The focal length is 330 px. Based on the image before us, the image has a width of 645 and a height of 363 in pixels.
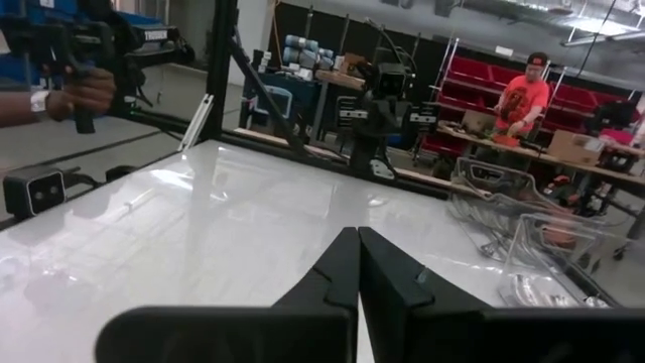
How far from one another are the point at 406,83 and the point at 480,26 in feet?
10.572

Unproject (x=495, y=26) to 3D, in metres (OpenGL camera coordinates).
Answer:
(1.653, 1.514, -3.124)

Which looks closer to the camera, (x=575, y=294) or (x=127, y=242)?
(x=127, y=242)

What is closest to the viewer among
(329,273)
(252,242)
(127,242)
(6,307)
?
(329,273)

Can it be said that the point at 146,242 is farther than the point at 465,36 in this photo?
No

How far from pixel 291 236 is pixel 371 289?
0.313 m

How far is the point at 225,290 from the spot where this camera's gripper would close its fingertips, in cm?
22.0

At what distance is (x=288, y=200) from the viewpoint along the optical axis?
467 mm

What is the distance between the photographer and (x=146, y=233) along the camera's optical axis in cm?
33.1

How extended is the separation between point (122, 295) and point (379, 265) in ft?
0.863

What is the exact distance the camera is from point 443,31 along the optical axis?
3.159 meters

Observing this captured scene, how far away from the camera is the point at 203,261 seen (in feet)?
1.036

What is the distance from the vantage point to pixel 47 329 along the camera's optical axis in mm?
222

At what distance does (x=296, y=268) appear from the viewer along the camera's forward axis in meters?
0.340

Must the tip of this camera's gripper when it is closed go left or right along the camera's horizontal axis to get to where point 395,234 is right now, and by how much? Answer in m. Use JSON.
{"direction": "right", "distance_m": 0.088}

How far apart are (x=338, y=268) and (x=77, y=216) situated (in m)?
0.362

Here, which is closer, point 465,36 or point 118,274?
point 118,274

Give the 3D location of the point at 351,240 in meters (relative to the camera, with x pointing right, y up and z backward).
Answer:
(0.008, -0.016, -0.092)

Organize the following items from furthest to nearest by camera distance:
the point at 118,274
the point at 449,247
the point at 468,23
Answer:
the point at 468,23
the point at 449,247
the point at 118,274

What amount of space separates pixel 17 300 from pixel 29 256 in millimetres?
51

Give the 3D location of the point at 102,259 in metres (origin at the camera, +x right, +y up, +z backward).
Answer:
(-0.197, -0.068, -0.287)

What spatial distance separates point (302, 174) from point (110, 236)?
1.001 ft

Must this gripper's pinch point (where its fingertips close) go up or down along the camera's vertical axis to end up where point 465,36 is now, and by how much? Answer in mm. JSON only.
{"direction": "up", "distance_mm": 1445}

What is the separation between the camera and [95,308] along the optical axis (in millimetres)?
244

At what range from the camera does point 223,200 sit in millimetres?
425

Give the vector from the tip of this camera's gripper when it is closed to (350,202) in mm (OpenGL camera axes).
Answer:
(29, -11, -398)

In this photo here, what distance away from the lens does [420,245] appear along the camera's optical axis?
1.456 feet
